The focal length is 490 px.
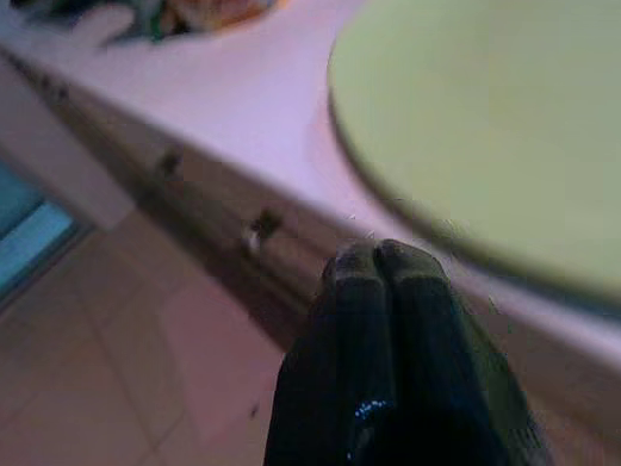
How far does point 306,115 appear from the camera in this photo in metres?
0.22

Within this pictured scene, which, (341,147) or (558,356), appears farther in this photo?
(341,147)

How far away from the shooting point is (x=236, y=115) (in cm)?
26.1

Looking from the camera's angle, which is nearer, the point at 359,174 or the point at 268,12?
the point at 359,174

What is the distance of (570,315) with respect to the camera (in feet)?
0.35

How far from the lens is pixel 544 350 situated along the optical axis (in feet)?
0.39

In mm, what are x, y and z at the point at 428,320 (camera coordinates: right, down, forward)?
(17, 12, 67)

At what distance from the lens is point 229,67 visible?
0.31 metres

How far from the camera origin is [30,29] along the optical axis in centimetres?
89.7

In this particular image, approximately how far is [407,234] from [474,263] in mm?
27

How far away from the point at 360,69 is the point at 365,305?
148 millimetres

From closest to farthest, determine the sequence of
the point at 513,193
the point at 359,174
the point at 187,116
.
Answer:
the point at 513,193 < the point at 359,174 < the point at 187,116

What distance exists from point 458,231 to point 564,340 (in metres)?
0.04

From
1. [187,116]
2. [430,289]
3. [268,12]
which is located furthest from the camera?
[268,12]

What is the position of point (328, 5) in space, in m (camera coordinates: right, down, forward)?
(0.011, -0.144, 0.299)

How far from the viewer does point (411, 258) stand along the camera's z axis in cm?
8.9

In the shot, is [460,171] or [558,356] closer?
[558,356]

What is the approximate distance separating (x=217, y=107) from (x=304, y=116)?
0.254 ft

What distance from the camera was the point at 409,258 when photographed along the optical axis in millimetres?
89

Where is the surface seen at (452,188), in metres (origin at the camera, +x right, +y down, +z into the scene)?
(0.042, -0.013, 0.139)

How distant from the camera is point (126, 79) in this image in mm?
406

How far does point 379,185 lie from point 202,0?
0.26 metres

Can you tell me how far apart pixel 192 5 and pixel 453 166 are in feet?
0.94
